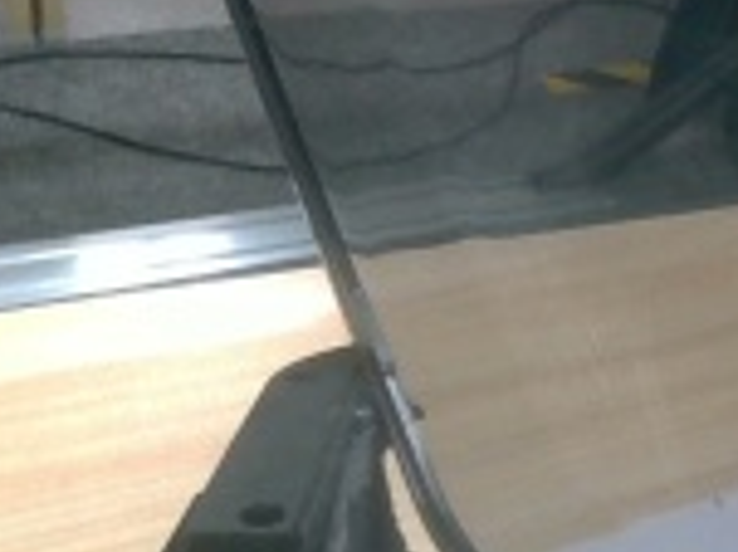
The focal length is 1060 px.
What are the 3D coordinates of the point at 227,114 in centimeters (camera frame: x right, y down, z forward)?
(-16.9, -19.5, 135.2)

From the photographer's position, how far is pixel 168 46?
1416 millimetres

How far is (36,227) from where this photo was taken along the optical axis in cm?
116.2

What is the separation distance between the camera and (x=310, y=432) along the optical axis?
0.285 ft

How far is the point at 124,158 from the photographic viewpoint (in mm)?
1261

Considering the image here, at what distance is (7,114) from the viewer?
126.9 centimetres

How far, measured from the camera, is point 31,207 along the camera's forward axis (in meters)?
1.179

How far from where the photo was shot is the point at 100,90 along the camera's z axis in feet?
4.358

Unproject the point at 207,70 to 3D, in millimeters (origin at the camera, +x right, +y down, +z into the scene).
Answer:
(-198, -257, 1401)

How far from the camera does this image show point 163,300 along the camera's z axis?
0.853 feet

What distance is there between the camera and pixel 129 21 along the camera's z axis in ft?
4.702

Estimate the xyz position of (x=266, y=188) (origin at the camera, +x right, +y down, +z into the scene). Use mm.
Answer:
(-115, -100, 1277)
